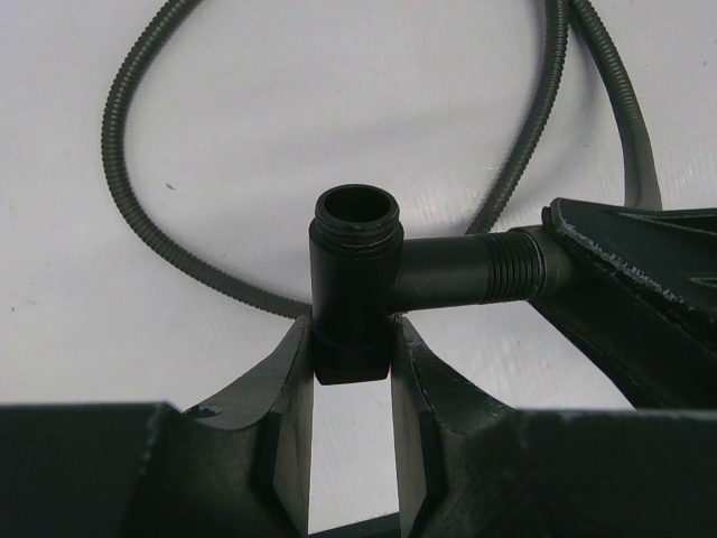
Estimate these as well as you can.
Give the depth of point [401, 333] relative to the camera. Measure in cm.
The camera is 12.5 centimeters from point [401, 333].

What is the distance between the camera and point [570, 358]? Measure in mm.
It's 312 millimeters away.

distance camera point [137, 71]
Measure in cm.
I'd estimate 28.1 centimeters.

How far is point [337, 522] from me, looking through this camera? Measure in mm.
About 317 millimeters.

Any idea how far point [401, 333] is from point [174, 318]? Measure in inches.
approx 9.1 inches

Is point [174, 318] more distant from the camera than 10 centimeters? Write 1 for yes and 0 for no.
1

